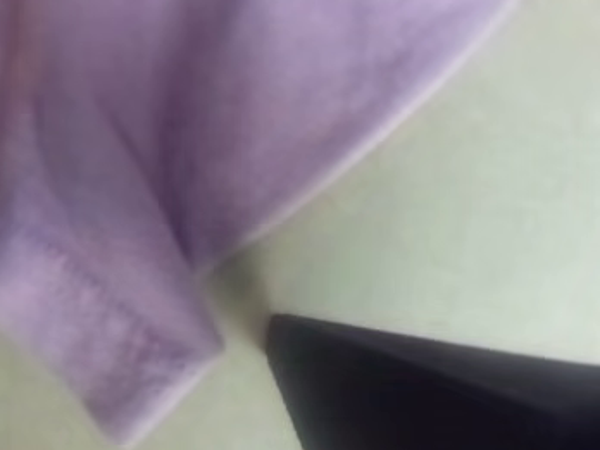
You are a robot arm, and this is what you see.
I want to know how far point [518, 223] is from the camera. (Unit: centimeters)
12.3 cm, roughly.

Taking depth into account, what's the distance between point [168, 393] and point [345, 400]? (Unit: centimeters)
Estimated: 4.8 cm.

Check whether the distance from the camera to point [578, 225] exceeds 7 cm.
Yes

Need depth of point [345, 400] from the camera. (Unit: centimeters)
Approximately 9.0 cm.

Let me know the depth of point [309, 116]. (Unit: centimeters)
12.5 cm or so.

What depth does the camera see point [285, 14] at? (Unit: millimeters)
126 mm, roughly.

